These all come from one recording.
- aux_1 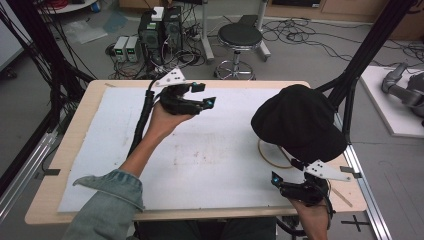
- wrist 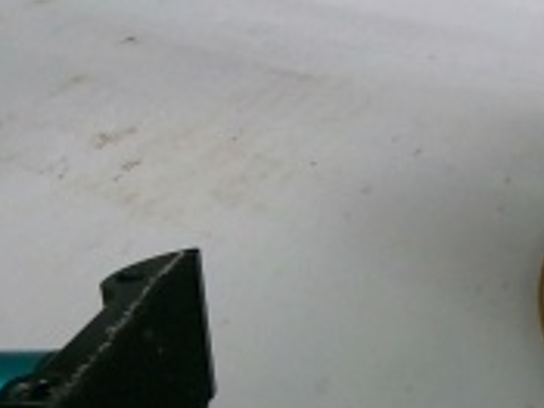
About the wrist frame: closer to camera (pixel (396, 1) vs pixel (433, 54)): pixel (433, 54)
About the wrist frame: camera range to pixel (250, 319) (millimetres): 222
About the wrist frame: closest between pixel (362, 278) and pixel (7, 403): pixel (7, 403)
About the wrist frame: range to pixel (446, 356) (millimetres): 190
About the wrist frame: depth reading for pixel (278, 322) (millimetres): 217
